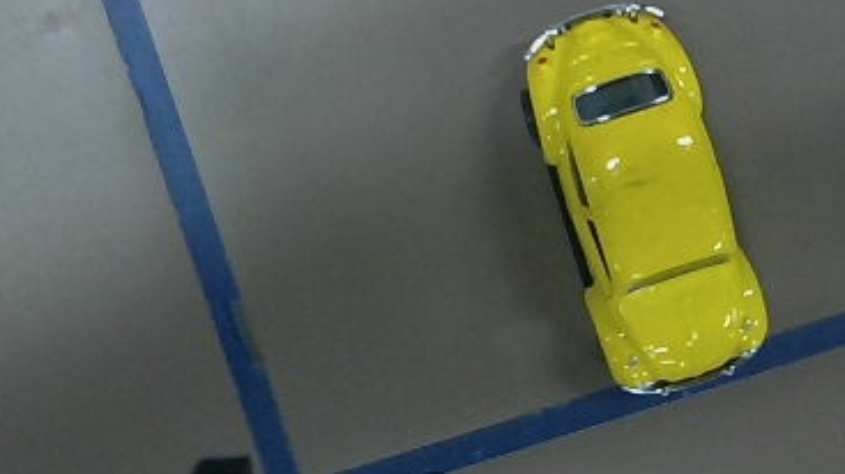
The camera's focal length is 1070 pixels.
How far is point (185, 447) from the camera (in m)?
0.300
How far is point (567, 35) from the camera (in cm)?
28.5
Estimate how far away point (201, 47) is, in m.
0.287
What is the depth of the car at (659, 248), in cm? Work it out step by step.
Real size ≈ 10.2 cm
Opposite edges: (584, 15), (702, 378)
Size in the image = √((702 − 584)² + (378 − 15)²) = 382 px
Distance from the camera = focal length × real size / size in the image = 1070 × 10.2 / 382 = 28.6 cm
